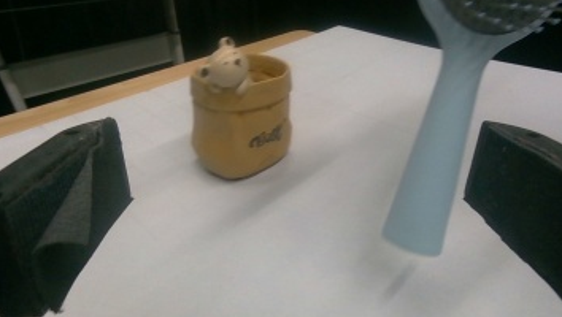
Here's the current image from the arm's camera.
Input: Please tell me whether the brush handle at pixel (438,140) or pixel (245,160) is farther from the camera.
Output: Pixel (245,160).
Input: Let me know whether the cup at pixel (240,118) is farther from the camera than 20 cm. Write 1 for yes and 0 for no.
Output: 1
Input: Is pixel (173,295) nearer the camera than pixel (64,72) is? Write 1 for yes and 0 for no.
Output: 1
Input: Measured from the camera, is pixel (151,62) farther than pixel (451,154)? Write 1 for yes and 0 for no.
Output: 1
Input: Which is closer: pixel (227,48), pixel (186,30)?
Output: Pixel (227,48).
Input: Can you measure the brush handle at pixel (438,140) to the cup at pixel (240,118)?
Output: ~13.2 cm.
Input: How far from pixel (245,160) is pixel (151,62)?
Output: ~162.5 cm.
